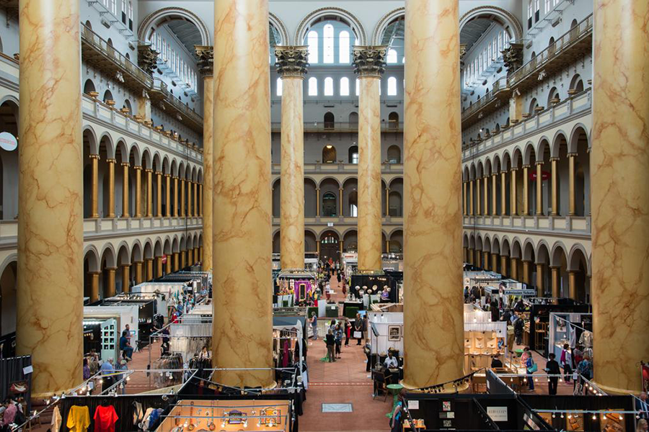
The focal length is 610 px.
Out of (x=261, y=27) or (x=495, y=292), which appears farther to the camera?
(x=495, y=292)

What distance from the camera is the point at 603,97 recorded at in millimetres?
11156

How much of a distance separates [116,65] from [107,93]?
230 cm

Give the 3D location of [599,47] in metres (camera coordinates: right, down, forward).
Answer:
(5.10, -3.14, 11.25)

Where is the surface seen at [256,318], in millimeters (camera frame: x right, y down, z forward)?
(-1102, 1662, 9812)

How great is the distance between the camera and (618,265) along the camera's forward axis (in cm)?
1073

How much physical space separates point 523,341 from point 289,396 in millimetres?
13763

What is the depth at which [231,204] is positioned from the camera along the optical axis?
9.77 meters

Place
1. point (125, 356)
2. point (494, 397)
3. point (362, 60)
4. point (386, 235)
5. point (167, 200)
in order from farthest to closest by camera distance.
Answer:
point (386, 235) → point (167, 200) → point (362, 60) → point (125, 356) → point (494, 397)

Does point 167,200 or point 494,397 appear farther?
point 167,200

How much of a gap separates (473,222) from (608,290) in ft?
110

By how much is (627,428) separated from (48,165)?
11127 mm

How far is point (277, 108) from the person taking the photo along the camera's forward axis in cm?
5744

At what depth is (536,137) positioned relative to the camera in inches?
1210

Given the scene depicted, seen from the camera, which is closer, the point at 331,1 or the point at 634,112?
the point at 634,112

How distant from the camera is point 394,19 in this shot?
31156 mm

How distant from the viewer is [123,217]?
3012 cm

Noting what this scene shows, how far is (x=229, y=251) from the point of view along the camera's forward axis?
9773 mm

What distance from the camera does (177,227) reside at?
1553 inches

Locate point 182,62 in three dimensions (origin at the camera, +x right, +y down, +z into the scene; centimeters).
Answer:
(-1147, -1240, 4888)

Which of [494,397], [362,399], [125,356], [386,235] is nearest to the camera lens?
[494,397]

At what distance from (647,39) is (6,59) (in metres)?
17.1

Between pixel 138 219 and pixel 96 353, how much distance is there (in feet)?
55.5
